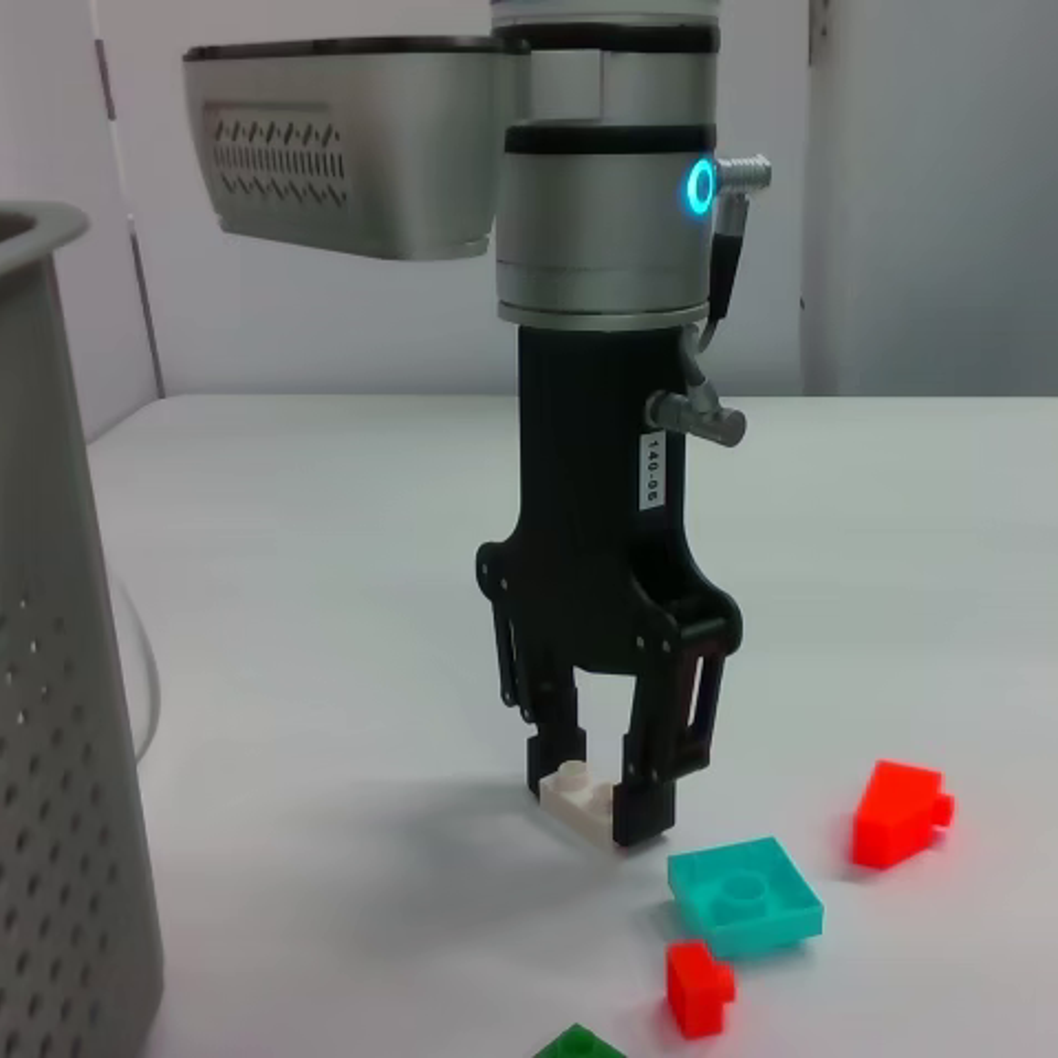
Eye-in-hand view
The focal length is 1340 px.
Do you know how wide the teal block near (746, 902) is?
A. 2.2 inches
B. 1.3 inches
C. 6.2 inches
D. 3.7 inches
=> B.
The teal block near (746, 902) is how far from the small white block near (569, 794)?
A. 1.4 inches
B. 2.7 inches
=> B.
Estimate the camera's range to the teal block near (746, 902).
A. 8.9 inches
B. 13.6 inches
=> B.
